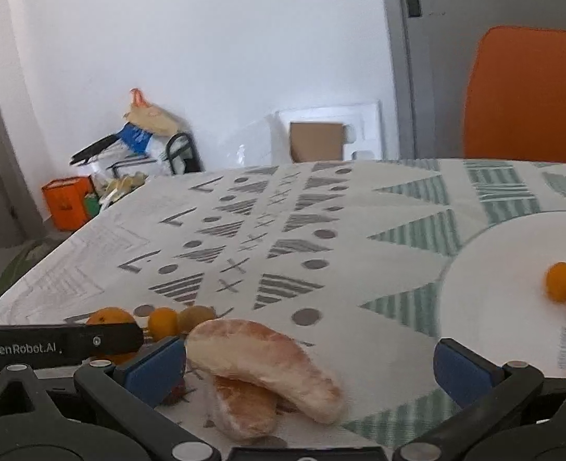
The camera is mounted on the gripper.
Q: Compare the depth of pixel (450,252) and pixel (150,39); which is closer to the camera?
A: pixel (450,252)
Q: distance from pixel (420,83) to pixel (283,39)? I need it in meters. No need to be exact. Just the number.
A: 0.6
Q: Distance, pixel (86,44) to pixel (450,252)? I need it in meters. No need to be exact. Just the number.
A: 2.2
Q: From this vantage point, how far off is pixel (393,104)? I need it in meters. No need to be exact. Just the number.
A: 1.5
